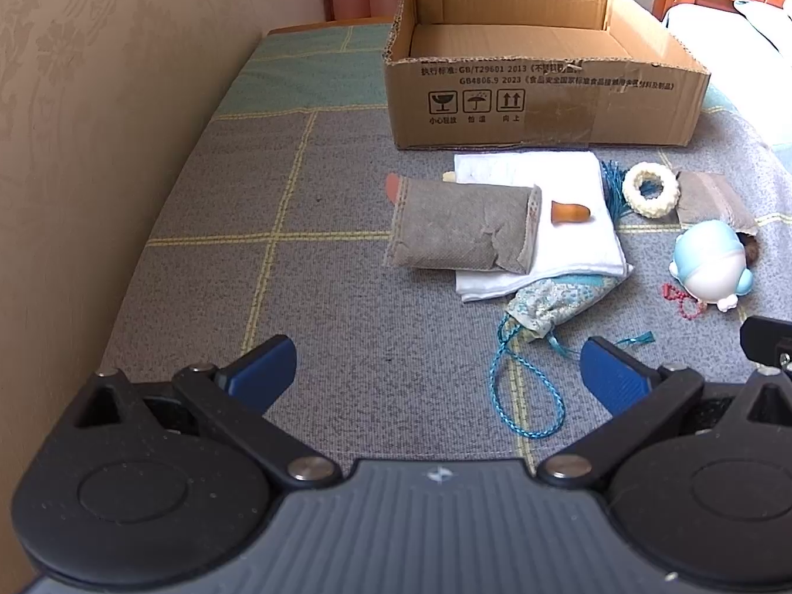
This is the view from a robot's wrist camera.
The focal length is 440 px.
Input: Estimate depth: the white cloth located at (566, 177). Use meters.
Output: 0.273 m
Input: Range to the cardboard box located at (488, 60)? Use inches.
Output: 10.8 in
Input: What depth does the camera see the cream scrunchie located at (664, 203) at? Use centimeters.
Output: 26.6 cm
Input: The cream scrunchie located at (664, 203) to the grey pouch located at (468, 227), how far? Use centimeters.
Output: 13.8 cm
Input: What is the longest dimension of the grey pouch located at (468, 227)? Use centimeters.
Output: 8.2 cm
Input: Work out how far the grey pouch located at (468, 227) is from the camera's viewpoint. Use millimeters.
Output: 243 mm
